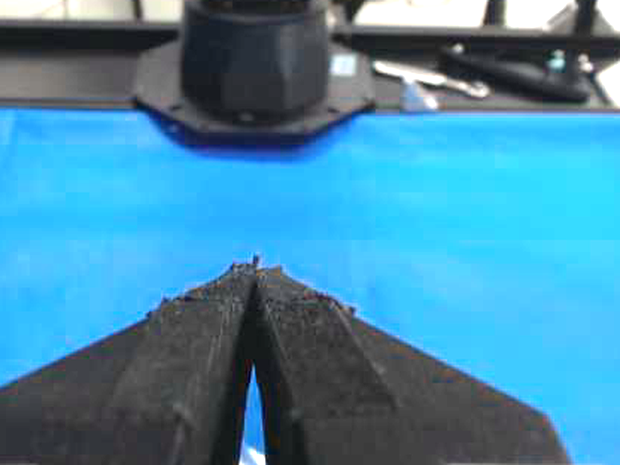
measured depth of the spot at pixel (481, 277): 626 mm
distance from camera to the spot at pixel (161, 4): 1465 mm
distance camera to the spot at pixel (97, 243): 636 mm
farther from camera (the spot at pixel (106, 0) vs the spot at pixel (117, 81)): the spot at pixel (106, 0)
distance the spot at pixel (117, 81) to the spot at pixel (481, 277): 410 mm
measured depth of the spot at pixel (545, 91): 885 mm
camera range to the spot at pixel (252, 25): 735 mm
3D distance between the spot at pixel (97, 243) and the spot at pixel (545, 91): 456 mm
